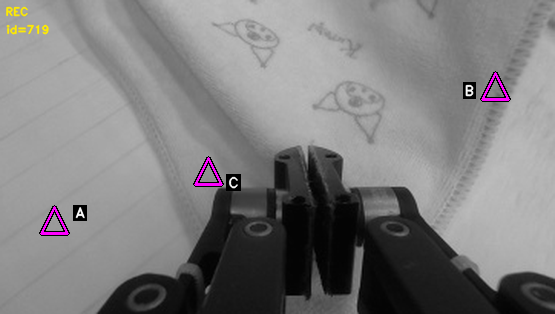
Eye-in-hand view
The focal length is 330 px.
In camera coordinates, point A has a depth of 11.6 cm.
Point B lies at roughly 10.6 cm from the camera.
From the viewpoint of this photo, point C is 10.8 cm away.
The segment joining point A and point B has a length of 15.5 cm.
